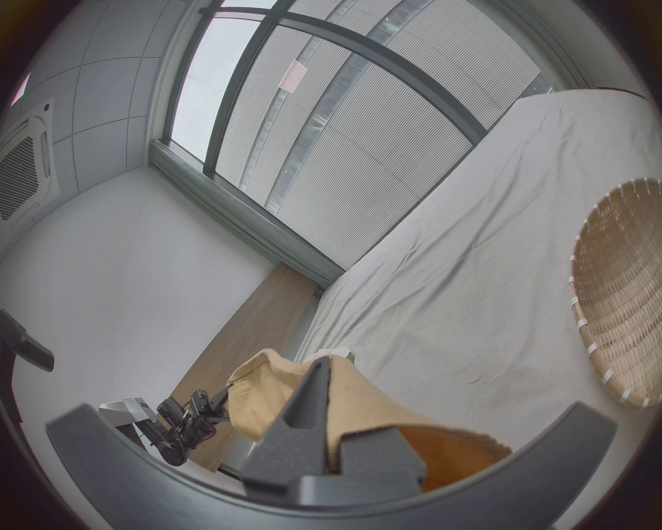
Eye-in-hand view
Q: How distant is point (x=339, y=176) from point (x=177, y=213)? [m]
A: 1.473
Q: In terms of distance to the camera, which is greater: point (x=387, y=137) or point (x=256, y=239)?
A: point (x=256, y=239)
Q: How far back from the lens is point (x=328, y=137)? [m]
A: 1.036
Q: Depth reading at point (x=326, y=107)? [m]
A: 0.919
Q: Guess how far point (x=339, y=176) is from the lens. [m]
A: 1.160
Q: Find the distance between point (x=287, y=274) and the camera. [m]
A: 1.508
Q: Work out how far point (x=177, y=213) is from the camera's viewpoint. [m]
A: 1.276
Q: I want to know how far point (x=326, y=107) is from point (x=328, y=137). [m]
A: 0.209
